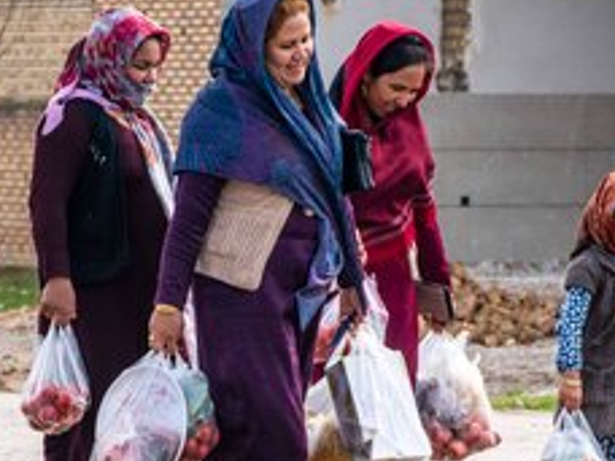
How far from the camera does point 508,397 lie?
16.4 meters

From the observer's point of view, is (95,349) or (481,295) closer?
(95,349)

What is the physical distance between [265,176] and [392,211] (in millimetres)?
920

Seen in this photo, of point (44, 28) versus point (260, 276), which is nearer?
point (260, 276)

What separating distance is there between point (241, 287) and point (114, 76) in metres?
1.22

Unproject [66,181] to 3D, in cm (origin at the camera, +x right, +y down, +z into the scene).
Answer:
(-82, -16, 880)

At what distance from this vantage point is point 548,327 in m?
20.3

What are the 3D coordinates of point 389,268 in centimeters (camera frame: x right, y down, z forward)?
(28, 13, 894)

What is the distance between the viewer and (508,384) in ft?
57.3

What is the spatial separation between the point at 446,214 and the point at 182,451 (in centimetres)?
1673

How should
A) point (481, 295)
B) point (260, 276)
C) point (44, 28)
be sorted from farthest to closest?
point (44, 28) → point (481, 295) → point (260, 276)

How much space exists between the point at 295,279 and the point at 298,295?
0.05 metres

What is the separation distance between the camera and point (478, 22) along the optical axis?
957 inches

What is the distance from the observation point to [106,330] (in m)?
8.92

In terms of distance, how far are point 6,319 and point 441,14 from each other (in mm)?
5016

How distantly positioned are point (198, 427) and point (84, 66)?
5.18 feet

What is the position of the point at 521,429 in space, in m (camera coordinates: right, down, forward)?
(1.13, 1.05, 13.71)

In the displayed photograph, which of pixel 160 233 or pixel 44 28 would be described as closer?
pixel 160 233

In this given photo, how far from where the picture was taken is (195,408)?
26.3 ft

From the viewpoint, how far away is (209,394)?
8.07m

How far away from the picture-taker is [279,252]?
8115 mm

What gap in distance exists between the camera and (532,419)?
14429 mm

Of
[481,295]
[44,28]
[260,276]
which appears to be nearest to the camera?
[260,276]
